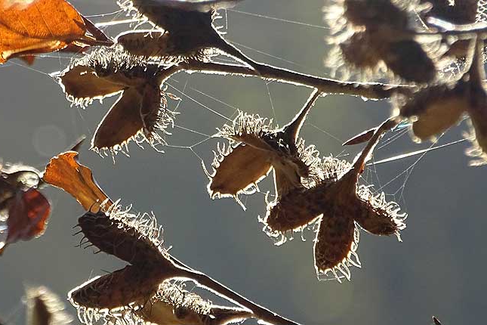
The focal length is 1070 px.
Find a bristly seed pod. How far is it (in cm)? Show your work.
Location: (336, 212)
Opposite edges: (279, 242), (396, 122)
Apparent span = √((396 - 279)² + (242 - 122)²) = 168 px
Real span ≈ 4.1 cm
Distance = focal length · real span / apparent span = 1070 · 4.1 / 168 = 26.1 cm
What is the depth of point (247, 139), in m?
0.28
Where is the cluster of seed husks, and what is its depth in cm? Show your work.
Location: (303, 189)
Opposite edges: (220, 131), (396, 234)
Apparent span = √((396 - 220)² + (234 - 131)²) = 204 px
Real span ≈ 5.1 cm
Distance = focal length · real span / apparent span = 1070 · 5.1 / 204 = 26.8 cm
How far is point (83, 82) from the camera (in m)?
0.28
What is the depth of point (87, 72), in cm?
28.1
